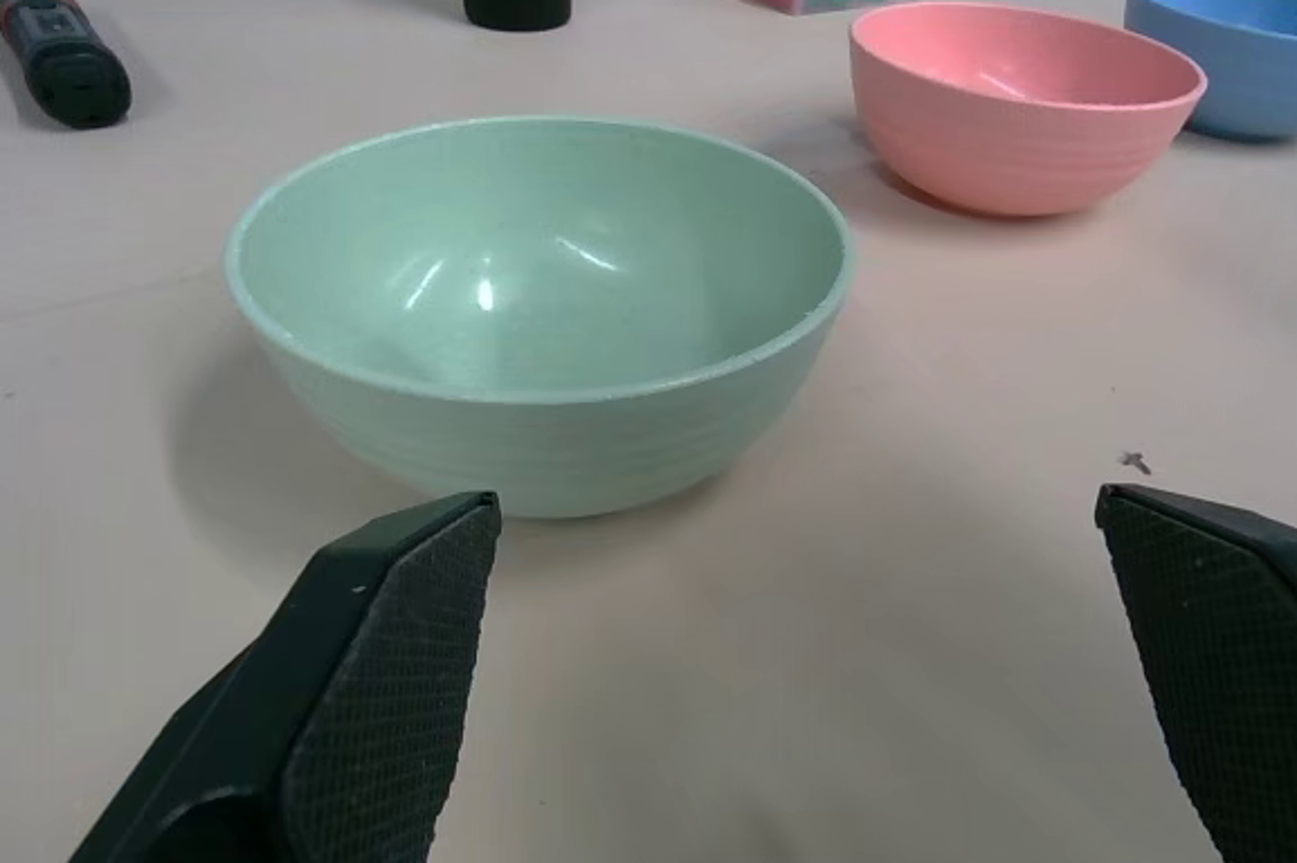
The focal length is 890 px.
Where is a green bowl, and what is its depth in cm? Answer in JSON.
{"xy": [540, 304], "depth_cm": 26.5}
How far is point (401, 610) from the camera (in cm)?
7.4
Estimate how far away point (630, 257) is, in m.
0.271
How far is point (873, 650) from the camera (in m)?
0.187
